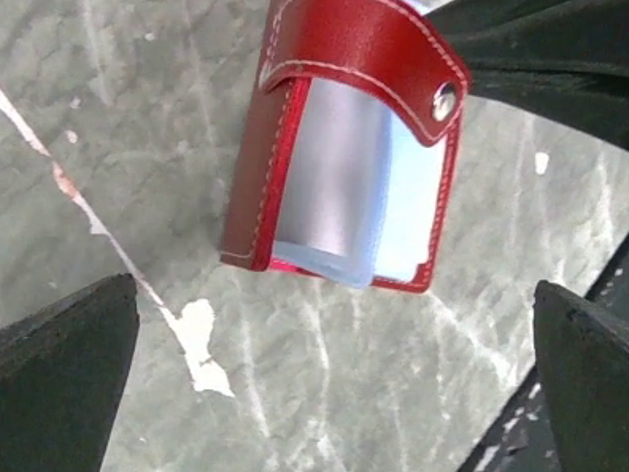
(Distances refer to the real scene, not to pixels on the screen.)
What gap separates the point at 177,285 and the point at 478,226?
0.437 ft

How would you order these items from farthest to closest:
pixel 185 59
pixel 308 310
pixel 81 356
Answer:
1. pixel 308 310
2. pixel 185 59
3. pixel 81 356

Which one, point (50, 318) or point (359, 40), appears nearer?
point (50, 318)

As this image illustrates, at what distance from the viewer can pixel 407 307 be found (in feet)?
0.855

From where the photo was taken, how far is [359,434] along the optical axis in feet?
0.824

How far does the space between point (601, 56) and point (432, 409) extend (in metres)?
0.169

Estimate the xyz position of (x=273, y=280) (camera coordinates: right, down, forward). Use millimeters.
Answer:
(-13, 14, 226)

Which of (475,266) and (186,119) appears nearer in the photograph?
(186,119)

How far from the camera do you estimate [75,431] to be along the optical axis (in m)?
0.122

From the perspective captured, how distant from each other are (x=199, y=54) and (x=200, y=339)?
3.37 inches

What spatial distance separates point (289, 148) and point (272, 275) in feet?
0.290

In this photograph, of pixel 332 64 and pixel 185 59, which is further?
pixel 185 59

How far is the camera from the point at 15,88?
0.178 metres

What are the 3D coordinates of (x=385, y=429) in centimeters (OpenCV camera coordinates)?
(2.7, 7.2, 25.9)

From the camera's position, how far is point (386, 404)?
25.8 centimetres

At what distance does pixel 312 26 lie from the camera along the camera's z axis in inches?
5.57

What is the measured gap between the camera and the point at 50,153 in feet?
0.604

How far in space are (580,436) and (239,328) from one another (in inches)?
4.96

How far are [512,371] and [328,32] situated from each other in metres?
0.207

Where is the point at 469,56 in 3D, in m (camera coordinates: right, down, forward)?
(0.040, -0.046, 0.172)

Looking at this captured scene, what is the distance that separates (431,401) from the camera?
0.272 metres

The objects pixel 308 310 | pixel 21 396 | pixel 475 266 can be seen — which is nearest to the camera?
pixel 21 396

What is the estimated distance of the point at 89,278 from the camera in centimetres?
19.2
